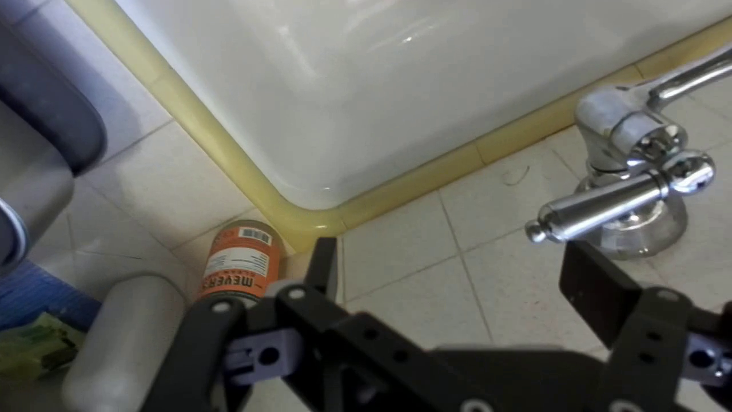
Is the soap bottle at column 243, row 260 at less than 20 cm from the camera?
No.
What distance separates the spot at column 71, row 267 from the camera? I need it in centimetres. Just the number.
43.2
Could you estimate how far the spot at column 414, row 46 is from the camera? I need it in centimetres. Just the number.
39.9
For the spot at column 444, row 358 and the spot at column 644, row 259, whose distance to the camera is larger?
spot at column 644, row 259
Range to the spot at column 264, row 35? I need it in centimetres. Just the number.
37.8
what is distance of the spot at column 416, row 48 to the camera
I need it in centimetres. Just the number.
40.0
